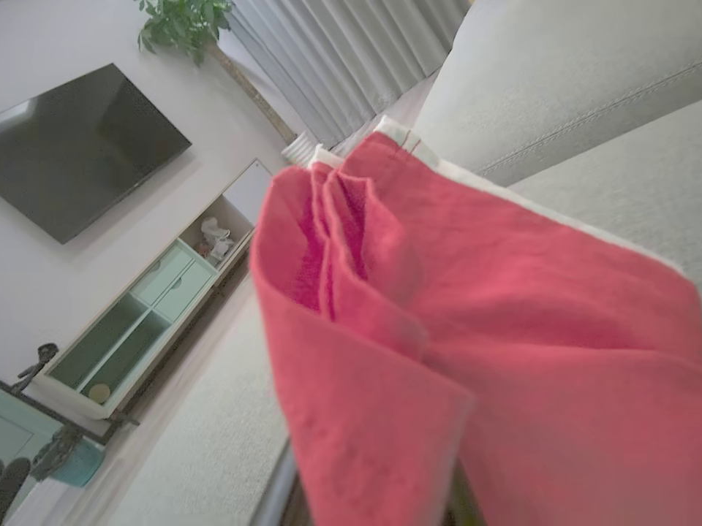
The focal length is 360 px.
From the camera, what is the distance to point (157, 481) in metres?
0.377

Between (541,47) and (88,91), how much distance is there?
2.812 meters

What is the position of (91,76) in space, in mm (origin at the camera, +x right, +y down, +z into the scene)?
(-1697, -1220, 2461)

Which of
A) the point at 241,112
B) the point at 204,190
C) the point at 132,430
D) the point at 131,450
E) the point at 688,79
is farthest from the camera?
the point at 241,112

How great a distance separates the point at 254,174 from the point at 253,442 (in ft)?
9.070

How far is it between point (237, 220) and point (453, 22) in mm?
2474

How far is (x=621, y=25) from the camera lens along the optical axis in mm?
451

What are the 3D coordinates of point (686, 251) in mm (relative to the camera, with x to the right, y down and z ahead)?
(153, -6, 155)

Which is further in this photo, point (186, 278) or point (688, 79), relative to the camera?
point (186, 278)

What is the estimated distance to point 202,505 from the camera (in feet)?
0.919

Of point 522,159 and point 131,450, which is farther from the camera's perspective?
point 131,450

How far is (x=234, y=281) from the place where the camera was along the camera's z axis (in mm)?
2598

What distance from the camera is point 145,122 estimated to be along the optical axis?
262.5 cm

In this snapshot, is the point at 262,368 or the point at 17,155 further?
the point at 17,155

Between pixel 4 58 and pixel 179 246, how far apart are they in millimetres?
1506

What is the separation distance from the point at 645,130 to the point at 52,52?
3.290m

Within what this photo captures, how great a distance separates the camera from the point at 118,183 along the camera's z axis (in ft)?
7.682

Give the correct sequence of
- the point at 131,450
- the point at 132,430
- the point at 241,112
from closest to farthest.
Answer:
the point at 131,450 < the point at 132,430 < the point at 241,112

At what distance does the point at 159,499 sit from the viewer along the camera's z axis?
0.342m

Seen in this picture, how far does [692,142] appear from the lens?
21.1 cm

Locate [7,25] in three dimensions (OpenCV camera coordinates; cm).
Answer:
(-210.0, -145.5, 226.2)

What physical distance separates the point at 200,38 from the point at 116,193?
5.516 ft

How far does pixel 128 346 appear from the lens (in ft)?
6.462
